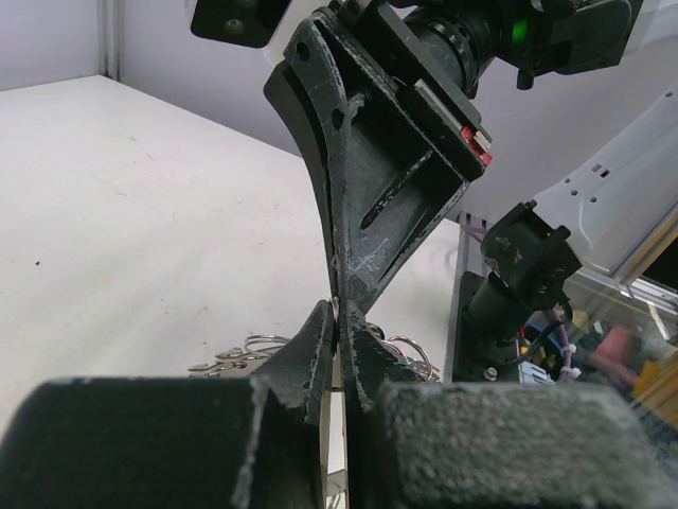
Check whether the distance from the camera to point (x=236, y=271) is below 20 cm. Format: JSON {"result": false}
If I'm looking through this camera, how far away is point (x=592, y=129)? In cm, please. Format: JSON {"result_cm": 63.1}
Checking: how far is point (x=23, y=81) from my camera right now? In cm, please. Format: JSON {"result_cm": 64.2}
In terms of distance to the camera, which is greater: point (x=58, y=127) or point (x=617, y=428)? Format: JSON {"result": "point (x=58, y=127)"}
Depth of point (x=635, y=356) from the viewer? In cm, please. Format: JSON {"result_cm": 54.7}
Point (x=590, y=113) — depth? In cm, please. Format: JSON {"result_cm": 62.2}
Please compute the straight-line distance between point (x=236, y=271) and point (x=617, y=428). In cm, please. Format: JSON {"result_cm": 43.2}
